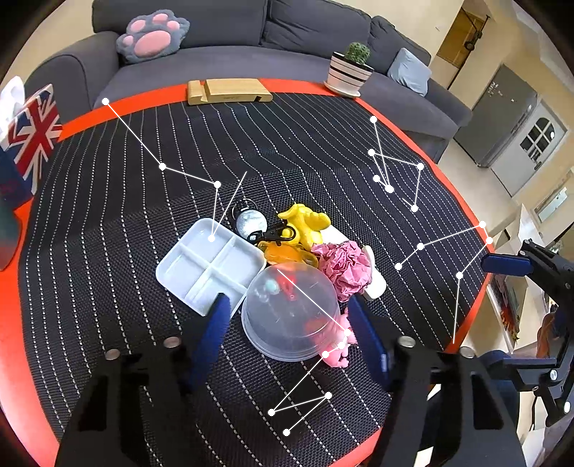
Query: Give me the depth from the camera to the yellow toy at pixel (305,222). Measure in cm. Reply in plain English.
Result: 15.7 centimetres, roughly.
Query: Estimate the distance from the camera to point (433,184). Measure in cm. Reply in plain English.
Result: Roughly 29.6 centimetres from the viewpoint.
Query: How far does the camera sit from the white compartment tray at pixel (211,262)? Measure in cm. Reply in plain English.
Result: It's about 13.6 centimetres away.
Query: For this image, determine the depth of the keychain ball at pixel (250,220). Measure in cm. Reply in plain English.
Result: Looks like 15.2 centimetres.
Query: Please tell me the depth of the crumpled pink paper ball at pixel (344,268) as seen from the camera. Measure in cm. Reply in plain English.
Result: The camera is 13.2 centimetres from the crumpled pink paper ball at pixel (344,268).
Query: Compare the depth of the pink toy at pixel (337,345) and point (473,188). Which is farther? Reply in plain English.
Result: That would be point (473,188).
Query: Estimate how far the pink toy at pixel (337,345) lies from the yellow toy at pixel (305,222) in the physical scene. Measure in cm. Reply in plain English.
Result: Approximately 8.6 centimetres.
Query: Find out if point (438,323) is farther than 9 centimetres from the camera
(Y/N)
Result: Y
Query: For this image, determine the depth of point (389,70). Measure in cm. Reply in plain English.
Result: Roughly 100.2 centimetres from the viewpoint.
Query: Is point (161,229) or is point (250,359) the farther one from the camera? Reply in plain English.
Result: The farther one is point (161,229).
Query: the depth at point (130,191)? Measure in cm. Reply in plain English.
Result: It's roughly 15.3 centimetres from the lens.
